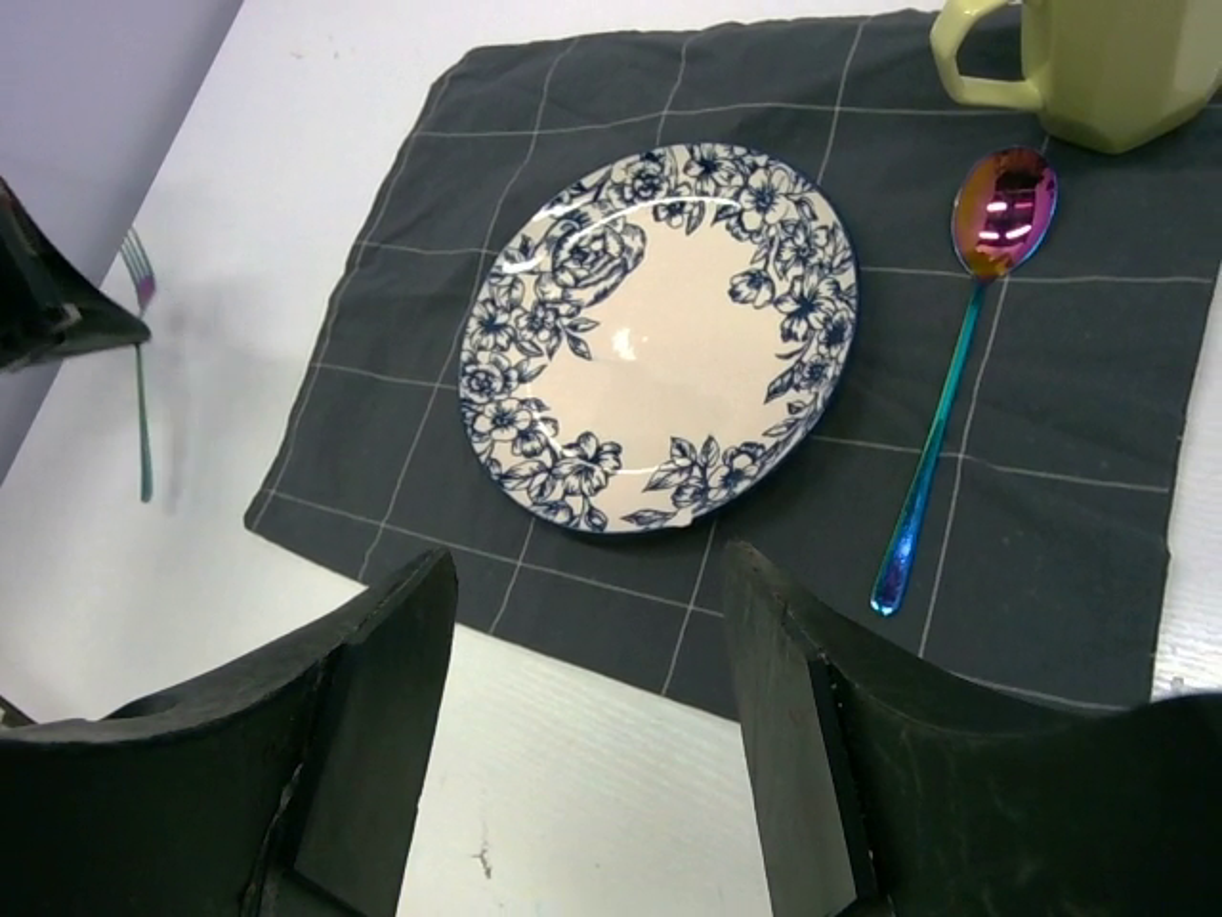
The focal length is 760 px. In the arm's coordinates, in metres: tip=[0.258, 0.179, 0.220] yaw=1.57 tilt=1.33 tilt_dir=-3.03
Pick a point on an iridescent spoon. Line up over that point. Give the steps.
Iridescent spoon: pixel (1007, 195)
Spot straight below the gripper: (806, 686)
Offset right in the image ≈ 0.115 m
Offset up in the image ≈ 0.188 m
Image right, in the arm's axes = (cos(yaw), sin(yaw)) = (cos(1.57), sin(1.57)) = (0.001, 1.000)
Image up, in the arm's axes = (-sin(yaw), cos(yaw)) = (-1.000, 0.001)
Move = offset right · image right + offset up · image up = 0.115 · (0.001, 1.000) + 0.188 · (-1.000, 0.001) = (-0.188, 0.115) m
Goal = tip + move = (0.258, 0.179) + (-0.188, 0.115) = (0.070, 0.294) m
Length of the move = √((-0.188)² + 0.115²) = 0.220 m
Lined up before the move (within 0.02 m)? 0.220 ≥ 0.02, so no
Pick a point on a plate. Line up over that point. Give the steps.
Plate: pixel (659, 329)
Spot straight below the gripper: (806, 686)
Offset right in the image ≈ -0.050 m
Offset up in the image ≈ 0.179 m
Image right, in the arm's axes = (cos(yaw), sin(yaw)) = (cos(1.57), sin(1.57)) = (0.001, 1.000)
Image up, in the arm's axes = (-sin(yaw), cos(yaw)) = (-1.000, 0.001)
Move = offset right · image right + offset up · image up = -0.050 · (0.001, 1.000) + 0.179 · (-1.000, 0.001) = (-0.179, -0.050) m
Goal = tip + move = (0.258, 0.179) + (-0.179, -0.050) = (0.079, 0.129) m
Length of the move = √((-0.179)² + (-0.050)²) = 0.186 m
Lined up before the move (within 0.02 m)? 0.186 ≥ 0.02, so no
